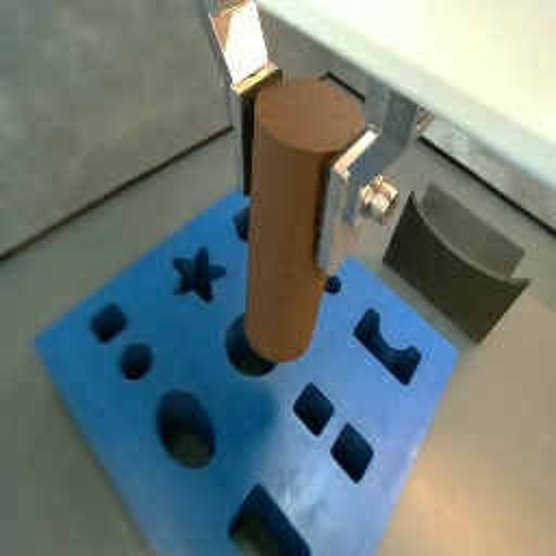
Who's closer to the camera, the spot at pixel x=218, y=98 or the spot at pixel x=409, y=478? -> I'd say the spot at pixel x=409, y=478.
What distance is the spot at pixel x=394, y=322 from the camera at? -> Close to 28.5 cm.
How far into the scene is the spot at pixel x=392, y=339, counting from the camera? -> Estimated at 27.6 cm.
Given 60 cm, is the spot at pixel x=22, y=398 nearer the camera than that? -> Yes
